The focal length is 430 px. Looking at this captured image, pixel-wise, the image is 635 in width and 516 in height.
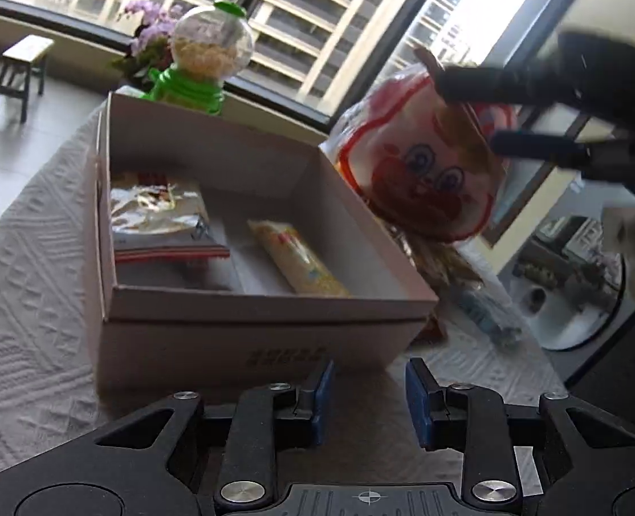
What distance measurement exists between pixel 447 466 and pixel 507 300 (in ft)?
1.064

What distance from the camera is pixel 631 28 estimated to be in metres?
1.319

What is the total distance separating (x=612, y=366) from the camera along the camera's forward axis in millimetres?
1103

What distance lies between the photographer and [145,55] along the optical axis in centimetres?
144.3

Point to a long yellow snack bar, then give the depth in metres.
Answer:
(298, 258), 0.315 metres

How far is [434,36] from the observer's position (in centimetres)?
193.9

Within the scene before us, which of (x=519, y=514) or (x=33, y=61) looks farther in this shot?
(x=33, y=61)

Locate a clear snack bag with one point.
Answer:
(161,218)

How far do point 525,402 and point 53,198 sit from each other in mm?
423

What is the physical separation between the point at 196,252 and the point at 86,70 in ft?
6.187

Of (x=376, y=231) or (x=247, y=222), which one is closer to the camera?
(x=376, y=231)

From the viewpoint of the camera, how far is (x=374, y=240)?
12.05 inches

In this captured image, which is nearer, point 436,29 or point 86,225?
point 86,225

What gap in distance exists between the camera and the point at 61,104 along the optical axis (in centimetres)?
143.8

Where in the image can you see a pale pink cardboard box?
(264, 338)

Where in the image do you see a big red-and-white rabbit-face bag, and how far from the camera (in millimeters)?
[424,174], 459 millimeters

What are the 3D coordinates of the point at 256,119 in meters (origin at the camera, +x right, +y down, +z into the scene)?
(-0.304, -0.668, 1.987)

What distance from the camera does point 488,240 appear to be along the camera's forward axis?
189.9 cm

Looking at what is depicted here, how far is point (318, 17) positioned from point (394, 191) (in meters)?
1.733

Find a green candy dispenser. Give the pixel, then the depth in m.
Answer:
(196, 59), 0.371 m

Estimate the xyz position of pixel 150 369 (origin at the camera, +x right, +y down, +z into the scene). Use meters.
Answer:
(-0.080, 0.051, 0.186)

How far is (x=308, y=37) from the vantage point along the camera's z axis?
1886 mm
